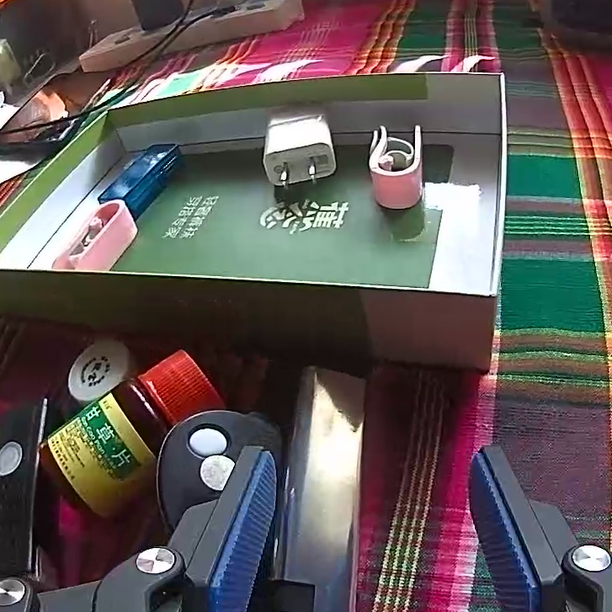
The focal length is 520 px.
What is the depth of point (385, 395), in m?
0.163
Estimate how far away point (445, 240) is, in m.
0.202
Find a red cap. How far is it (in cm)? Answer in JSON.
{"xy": [180, 387], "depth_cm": 14.3}
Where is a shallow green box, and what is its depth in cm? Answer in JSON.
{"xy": [236, 304], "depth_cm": 16.4}
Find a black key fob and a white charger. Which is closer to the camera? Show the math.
Black key fob: at (210, 452), depth ≈ 12.6 cm
White charger: at (297, 149), depth ≈ 22.8 cm
Depths: 12.6 < 22.8
Closer to the camera: black key fob
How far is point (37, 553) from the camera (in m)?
0.121
